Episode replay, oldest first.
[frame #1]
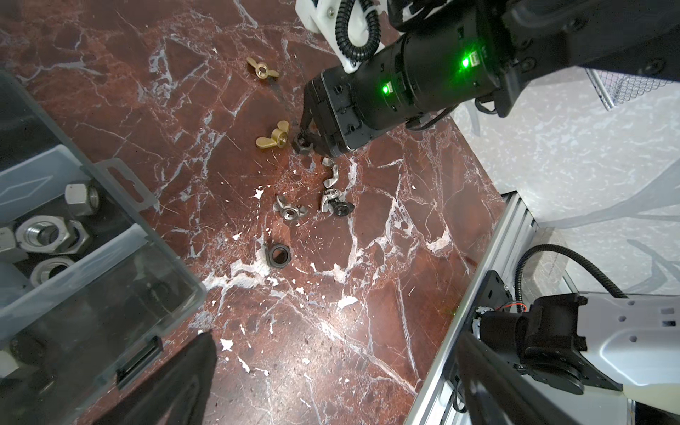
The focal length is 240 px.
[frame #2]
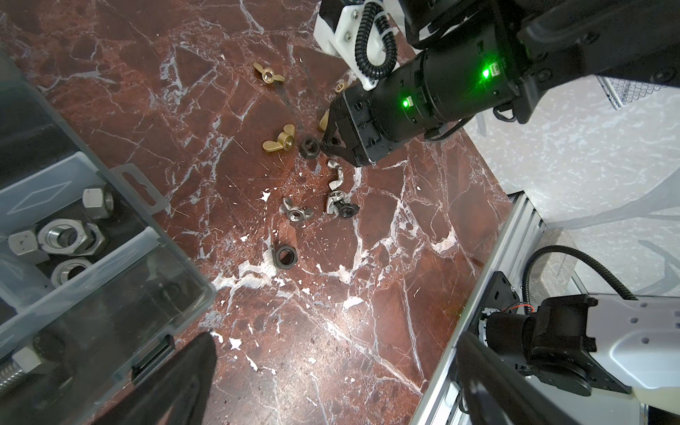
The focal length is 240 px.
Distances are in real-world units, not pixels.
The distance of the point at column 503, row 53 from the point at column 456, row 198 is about 31.8 centimeters.
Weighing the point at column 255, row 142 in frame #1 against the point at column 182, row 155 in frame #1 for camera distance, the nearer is the point at column 182, row 155 in frame #1.
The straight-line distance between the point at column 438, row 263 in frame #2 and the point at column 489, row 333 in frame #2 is 11.7 centimeters.
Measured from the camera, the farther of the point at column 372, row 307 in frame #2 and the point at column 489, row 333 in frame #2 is the point at column 489, row 333 in frame #2.
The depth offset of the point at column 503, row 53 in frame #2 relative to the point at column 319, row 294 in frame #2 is -13.9 centimeters.
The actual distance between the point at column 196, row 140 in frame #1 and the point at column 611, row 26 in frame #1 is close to 29.7 centimeters.
